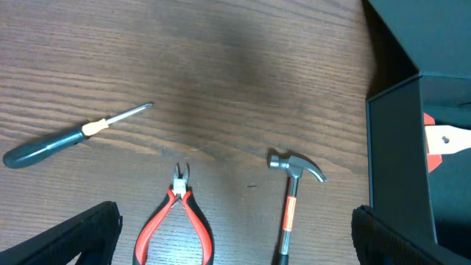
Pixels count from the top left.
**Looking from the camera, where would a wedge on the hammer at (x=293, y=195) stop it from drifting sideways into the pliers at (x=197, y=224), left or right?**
left

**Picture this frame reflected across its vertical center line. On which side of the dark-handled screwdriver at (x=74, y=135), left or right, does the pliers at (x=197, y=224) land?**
left

